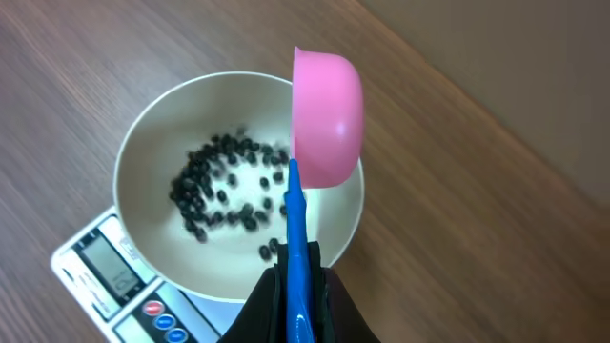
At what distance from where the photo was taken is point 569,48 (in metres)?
0.314

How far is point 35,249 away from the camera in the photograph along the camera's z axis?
10.27 inches

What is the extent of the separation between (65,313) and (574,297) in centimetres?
50.0

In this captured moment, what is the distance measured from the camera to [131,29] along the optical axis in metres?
0.361

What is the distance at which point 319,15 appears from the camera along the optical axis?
0.425 metres

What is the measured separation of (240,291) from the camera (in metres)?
0.197

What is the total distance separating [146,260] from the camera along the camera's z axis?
0.180 metres

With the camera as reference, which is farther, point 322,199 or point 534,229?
point 534,229

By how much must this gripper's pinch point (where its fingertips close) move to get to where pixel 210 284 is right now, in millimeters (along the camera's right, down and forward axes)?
(-59, 39, 106)

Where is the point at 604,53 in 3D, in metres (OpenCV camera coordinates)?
(0.295, -0.114, 0.299)

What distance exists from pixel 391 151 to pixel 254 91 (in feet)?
0.613

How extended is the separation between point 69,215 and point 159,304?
12.0 cm

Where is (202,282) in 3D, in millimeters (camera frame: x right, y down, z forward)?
(-65, 73, 200)

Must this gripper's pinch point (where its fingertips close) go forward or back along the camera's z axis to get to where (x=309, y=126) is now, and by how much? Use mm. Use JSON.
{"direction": "forward", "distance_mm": 37}

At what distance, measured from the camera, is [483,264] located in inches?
13.05

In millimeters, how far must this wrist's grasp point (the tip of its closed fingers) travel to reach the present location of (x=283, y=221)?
173

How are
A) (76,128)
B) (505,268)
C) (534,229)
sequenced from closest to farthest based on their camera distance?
(76,128), (505,268), (534,229)

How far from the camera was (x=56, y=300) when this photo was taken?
250 millimetres

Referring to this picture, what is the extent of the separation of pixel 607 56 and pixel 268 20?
36.8 centimetres

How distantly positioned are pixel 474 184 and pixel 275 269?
351mm

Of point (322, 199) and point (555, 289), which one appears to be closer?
point (322, 199)

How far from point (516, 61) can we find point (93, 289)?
19.04 inches

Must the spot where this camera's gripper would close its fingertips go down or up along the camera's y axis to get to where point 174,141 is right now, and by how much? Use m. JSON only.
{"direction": "up", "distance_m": 0.059}

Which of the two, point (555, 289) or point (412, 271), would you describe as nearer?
point (412, 271)

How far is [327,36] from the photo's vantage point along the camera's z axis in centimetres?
41.2

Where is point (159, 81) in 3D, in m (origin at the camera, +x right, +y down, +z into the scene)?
(-0.158, -0.100, 0.342)

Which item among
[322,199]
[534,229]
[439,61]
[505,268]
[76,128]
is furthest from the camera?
[439,61]
